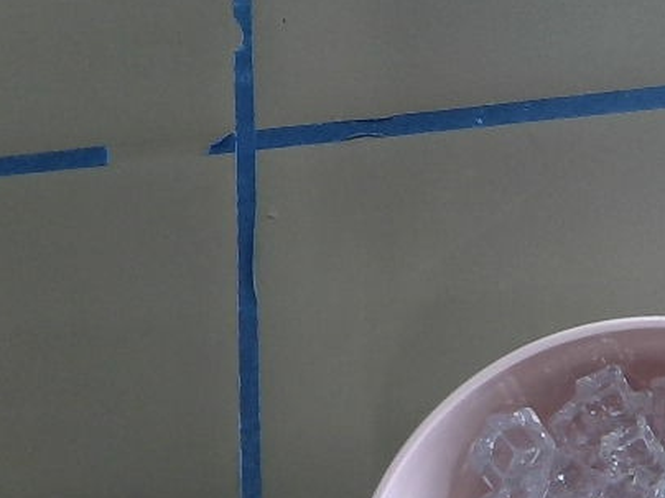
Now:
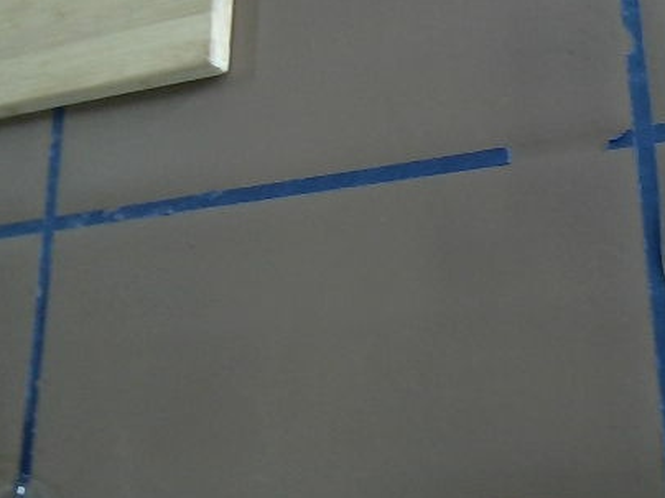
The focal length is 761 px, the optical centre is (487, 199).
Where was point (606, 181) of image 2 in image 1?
[204, 188]
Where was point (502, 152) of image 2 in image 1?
[101, 151]
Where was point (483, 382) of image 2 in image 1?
[67, 400]
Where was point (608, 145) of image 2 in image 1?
[209, 149]
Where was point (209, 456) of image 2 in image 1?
out of view
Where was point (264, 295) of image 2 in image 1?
out of view
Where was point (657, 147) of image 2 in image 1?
[258, 154]
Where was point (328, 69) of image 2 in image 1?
out of view
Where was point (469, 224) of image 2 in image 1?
[62, 229]
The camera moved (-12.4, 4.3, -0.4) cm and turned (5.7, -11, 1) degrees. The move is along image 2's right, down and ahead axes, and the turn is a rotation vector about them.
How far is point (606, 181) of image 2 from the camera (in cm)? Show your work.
In image 1: (204, 188)
Lens distortion: small
Corrected for the turn = (204, 188) rotated by (-5.7, 11, -1) degrees = (361, 266)
Shift in x = 361 - 606 = -245 px
Pixels from centre = 361 - 487 = -126 px
Depth = (focal length * move right - pixels from centre * move ahead) / shift = (761 * (-12.4) - (-126) * (-0.4)) / (-245) = (-9436.4 - 50.4) / (-245) = -9486.8 / (-245) = 38.7 cm
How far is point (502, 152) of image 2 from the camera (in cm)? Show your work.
In image 1: (101, 151)
Lens distortion: small
Corrected for the turn = (101, 151) rotated by (-5.7, 11, -1) degrees = (271, 233)
Shift in x = 271 - 502 = -231 px
Pixels from centre = 271 - 487 = -216 px
Depth = (focal length * move right - pixels from centre * move ahead) / shift = (761 * (-12.4) - (-216) * (-0.4)) / (-231) = (-9436.4 - 86.4) / (-231) = -9522.8 / (-231) = 41.2 cm
